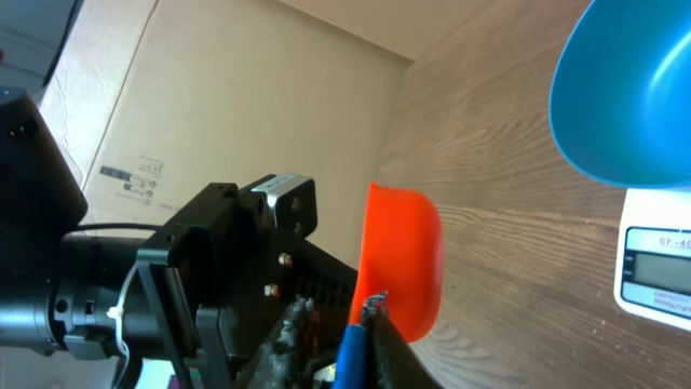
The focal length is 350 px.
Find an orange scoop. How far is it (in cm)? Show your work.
Position in the image: (402, 257)
Edge pixels: (360, 257), (442, 270)
Span in pixels = sqrt((442 - 360)**2 + (270 - 257)**2) = 83 px
True span ~ 2.9 cm
Depth = focal length * true span / span in pixels = 350 * 2.9 / 83 = 12.2 cm
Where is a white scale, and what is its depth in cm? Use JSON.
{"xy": [653, 247], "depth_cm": 24.3}
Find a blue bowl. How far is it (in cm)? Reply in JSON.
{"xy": [620, 98], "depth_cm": 25.8}
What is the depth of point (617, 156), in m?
0.238
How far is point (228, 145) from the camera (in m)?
0.809
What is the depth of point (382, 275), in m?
0.115
